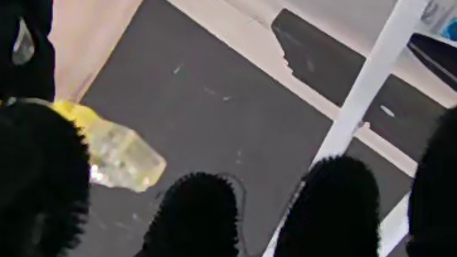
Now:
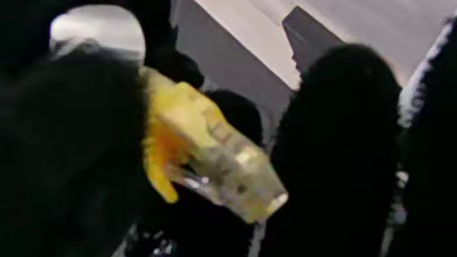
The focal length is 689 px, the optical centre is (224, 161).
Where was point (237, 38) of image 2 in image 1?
[230, 45]
